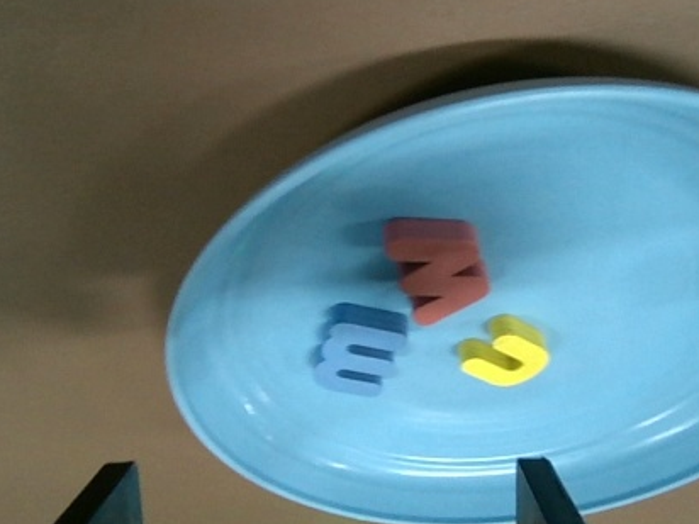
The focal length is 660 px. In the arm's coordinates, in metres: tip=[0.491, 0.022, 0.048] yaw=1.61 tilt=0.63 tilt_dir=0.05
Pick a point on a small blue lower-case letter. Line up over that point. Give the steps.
Small blue lower-case letter: at (360, 346)
Spot straight below the gripper: (334, 333)
Gap right in the picture ≈ 0.008 m
Gap up in the picture ≈ -0.010 m
Picture right, in the arm's axes = (cos(yaw), sin(yaw)) = (cos(1.61), sin(1.61)) = (-0.039, 0.999)
Picture up, in the arm's axes = (-sin(yaw), cos(yaw)) = (-0.999, -0.039)
Move = gap right × picture right + gap up × picture up = 0.008 × (-0.039, 0.999) + (-0.010) × (-0.999, -0.039) = (0.010, 0.008) m
New position = tip + move = (0.491, 0.022) + (0.010, 0.008) = (0.501, 0.030) m
Distance to move = √(0.010² + 0.008²) = 0.013 m
Lined up before moving (within 0.02 m)? 0.013 < 0.02, so yes
